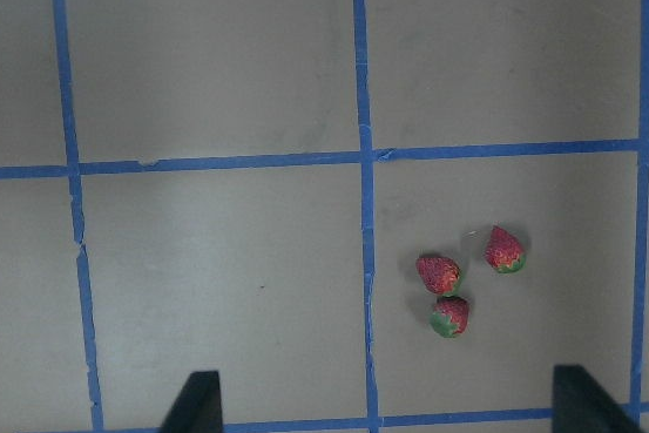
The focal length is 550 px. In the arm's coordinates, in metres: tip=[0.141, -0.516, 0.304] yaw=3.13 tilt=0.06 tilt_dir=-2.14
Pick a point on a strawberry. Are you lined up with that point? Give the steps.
Strawberry: at (506, 254)
Spot straight below the gripper: (349, 232)
Offset right in the picture ≈ 0.125 m
Offset up in the picture ≈ -0.018 m
Picture right, in the arm's axes = (cos(yaw), sin(yaw)) = (cos(3.13), sin(3.13)) = (-1.000, 0.012)
Picture up, in the arm's axes = (-sin(yaw), cos(yaw)) = (-0.012, -1.000)
Move = offset right * picture right + offset up * picture up = 0.125 * (-1.000, 0.012) + (-0.018) * (-0.012, -1.000) = (-0.125, 0.019) m
Goal = tip + move = (0.141, -0.516) + (-0.125, 0.019) = (0.016, -0.497) m
Length of the move = sqrt((-0.125)^2 + 0.019^2) = 0.126 m
Lined up (within 0.02 m)? 0.126 >= 0.02, so no
